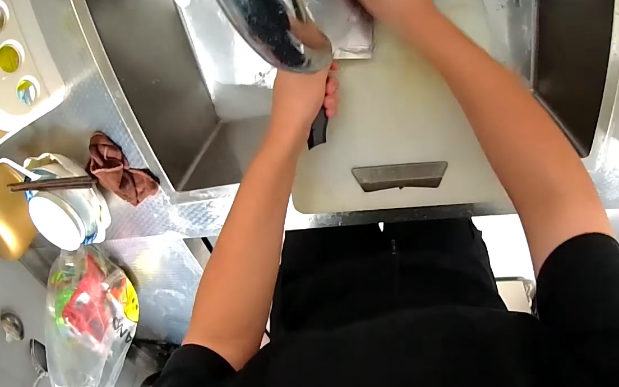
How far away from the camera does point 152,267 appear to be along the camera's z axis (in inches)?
27.23

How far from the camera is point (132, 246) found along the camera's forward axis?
661 mm

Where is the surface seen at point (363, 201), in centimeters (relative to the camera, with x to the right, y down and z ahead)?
(7.2, 1.1, 45.7)

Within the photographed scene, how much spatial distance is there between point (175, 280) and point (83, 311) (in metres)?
0.22

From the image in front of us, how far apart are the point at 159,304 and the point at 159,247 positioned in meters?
0.26

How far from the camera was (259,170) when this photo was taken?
0.37 meters

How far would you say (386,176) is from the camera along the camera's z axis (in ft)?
1.47

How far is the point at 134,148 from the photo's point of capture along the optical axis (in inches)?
19.01

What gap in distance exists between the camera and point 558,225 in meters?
0.25

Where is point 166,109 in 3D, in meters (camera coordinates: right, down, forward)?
(-0.231, -0.140, 0.515)

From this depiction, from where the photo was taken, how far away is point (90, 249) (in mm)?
640

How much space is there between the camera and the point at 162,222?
587 millimetres

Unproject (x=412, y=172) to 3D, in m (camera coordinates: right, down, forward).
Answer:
(0.133, -0.029, 0.439)

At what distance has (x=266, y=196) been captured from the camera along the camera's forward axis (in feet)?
1.21
